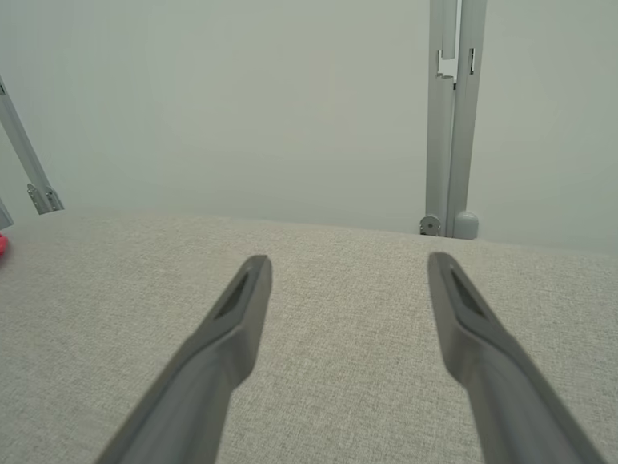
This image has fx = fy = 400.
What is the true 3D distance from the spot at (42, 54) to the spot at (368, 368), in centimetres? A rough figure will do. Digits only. 97
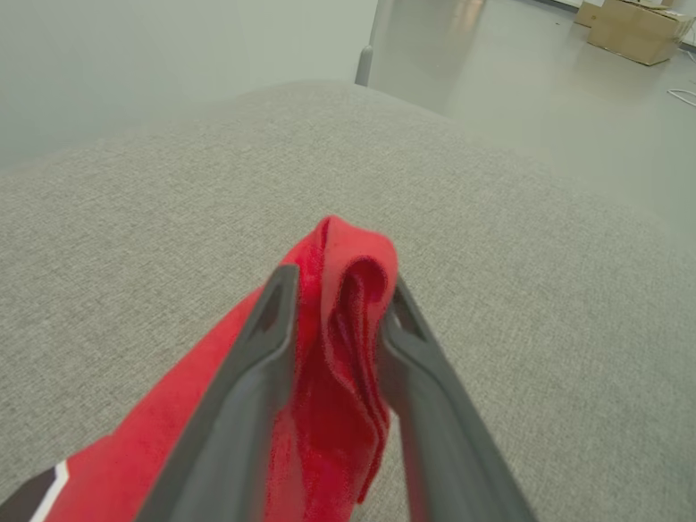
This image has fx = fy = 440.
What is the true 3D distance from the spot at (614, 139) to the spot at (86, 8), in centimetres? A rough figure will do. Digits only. 254
